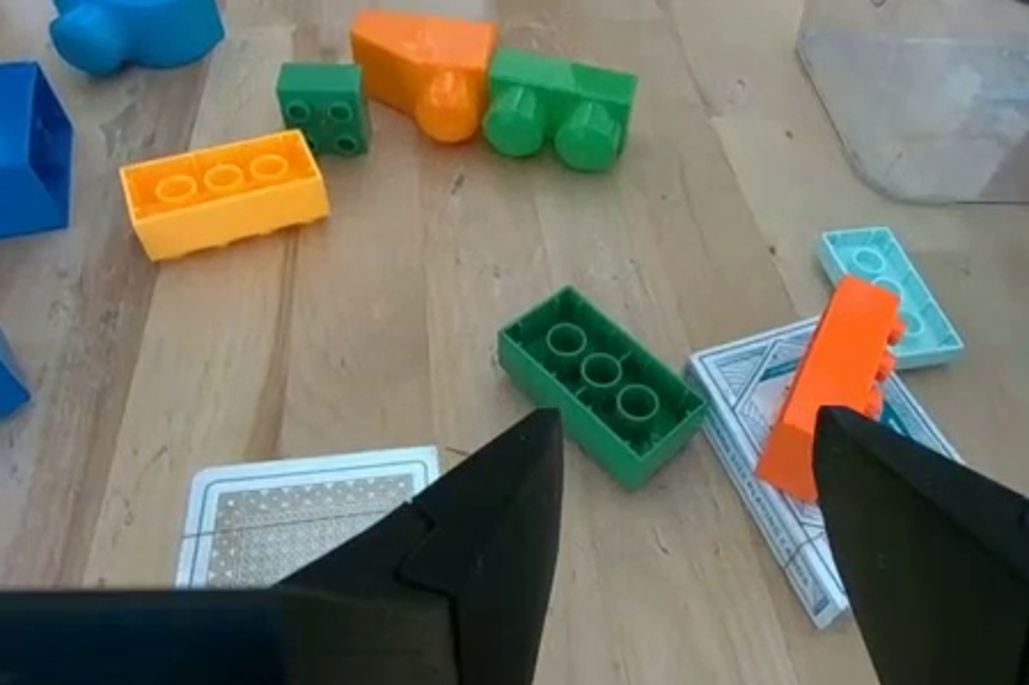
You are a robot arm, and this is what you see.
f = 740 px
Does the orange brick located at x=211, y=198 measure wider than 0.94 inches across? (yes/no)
Yes.

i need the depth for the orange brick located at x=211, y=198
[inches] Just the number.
10.4

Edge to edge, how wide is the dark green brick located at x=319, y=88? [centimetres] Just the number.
3.3

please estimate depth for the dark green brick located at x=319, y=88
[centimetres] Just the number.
29.2

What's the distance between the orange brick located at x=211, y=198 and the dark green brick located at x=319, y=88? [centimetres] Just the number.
6.2

